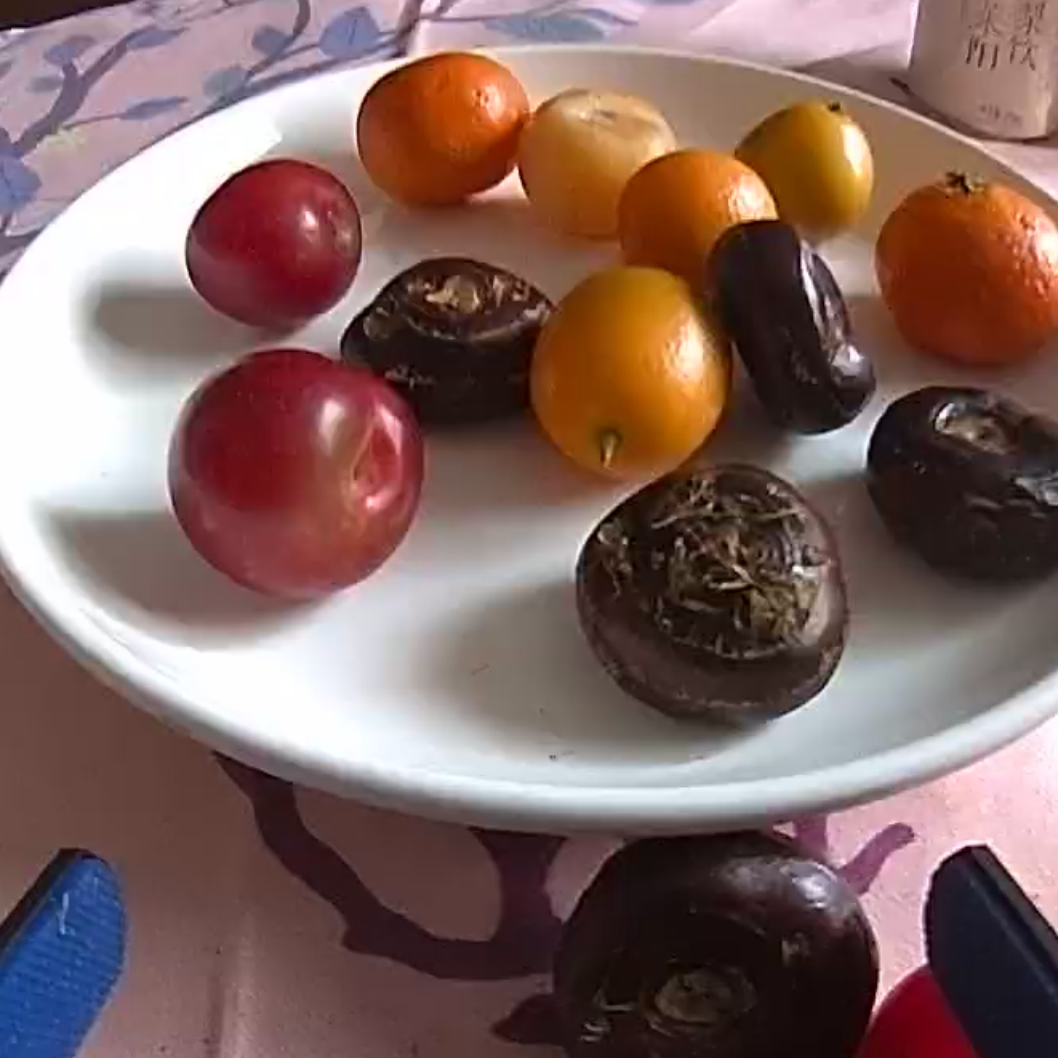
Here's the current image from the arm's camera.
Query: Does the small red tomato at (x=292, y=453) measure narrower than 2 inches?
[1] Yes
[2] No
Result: 1
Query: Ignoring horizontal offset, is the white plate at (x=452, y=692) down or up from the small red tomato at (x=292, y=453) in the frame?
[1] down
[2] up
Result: 1
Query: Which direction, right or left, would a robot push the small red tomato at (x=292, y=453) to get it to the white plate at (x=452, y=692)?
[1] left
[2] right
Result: 2
